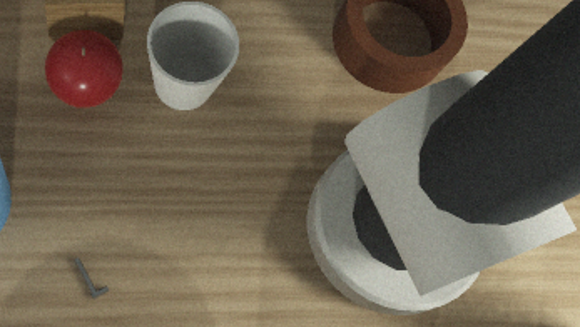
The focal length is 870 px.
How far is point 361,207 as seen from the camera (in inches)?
26.52

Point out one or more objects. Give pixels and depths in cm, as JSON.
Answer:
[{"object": "cup", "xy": [191, 52], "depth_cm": 73.4}]

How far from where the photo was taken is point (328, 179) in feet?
2.306

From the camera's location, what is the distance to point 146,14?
2.462ft

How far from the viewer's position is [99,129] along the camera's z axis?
0.711 m
